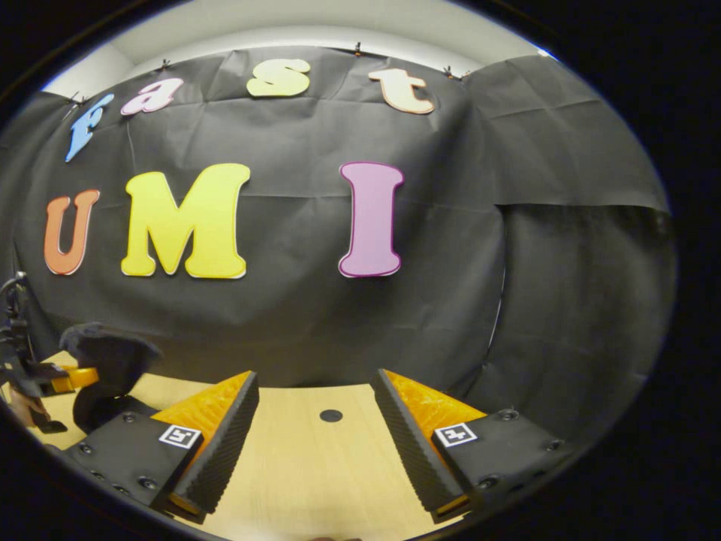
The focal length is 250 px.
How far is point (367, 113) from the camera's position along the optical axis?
58.6 centimetres

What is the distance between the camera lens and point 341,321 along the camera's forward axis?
0.600 m

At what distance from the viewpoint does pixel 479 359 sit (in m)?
0.708

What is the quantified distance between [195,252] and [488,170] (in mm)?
916

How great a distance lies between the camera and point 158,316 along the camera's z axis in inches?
17.13

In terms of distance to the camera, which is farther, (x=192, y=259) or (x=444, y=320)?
(x=444, y=320)

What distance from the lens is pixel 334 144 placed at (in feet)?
1.836

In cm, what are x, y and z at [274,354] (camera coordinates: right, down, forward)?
(-21.7, 24.9, 56.1)

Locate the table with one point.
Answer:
(300, 466)

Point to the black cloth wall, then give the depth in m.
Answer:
(300, 315), 0.553 m

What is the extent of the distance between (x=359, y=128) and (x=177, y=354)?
885 millimetres

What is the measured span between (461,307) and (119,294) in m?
0.989

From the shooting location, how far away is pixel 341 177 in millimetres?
554

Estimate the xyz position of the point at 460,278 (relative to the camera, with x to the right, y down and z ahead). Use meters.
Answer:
(0.304, 0.025, 0.685)

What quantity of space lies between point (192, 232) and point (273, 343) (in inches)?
14.66

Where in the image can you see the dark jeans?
(107, 357)

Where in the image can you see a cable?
[1,293]

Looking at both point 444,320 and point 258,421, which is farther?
point 444,320

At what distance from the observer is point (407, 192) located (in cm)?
60.7

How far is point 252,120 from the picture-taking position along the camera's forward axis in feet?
1.624
